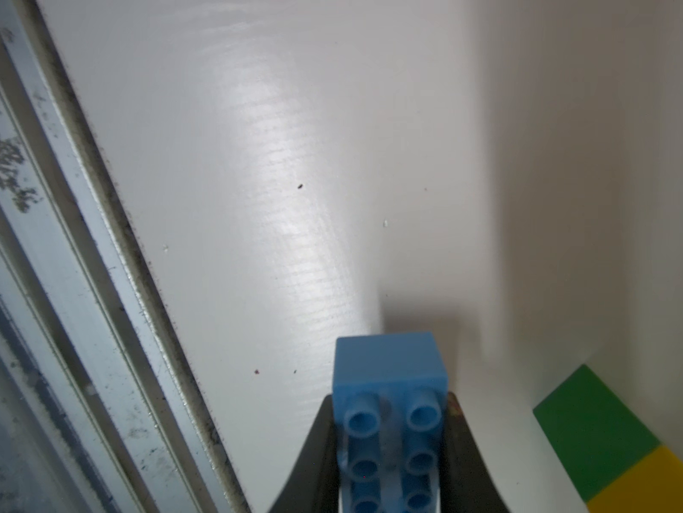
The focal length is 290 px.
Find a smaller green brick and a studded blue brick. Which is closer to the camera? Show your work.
Smaller green brick: at (599, 439), depth ≈ 10.4 cm
Studded blue brick: at (389, 394), depth ≈ 8.1 cm
Comparison: 8.1 < 10.4
Closer: studded blue brick
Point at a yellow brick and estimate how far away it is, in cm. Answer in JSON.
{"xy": [659, 487], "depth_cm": 8.5}
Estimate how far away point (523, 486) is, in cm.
14.5
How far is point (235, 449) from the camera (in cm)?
13.8
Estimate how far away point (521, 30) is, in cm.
9.4
